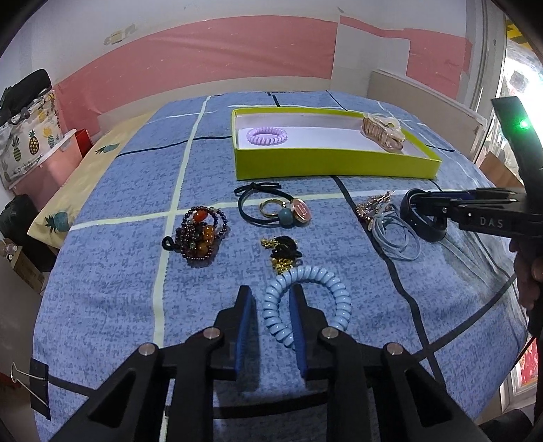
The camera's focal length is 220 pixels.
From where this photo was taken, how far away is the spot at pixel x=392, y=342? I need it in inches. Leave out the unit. 2.5
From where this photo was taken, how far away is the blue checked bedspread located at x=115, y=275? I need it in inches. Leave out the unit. 5.0
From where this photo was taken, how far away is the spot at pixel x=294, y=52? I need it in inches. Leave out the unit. 42.9
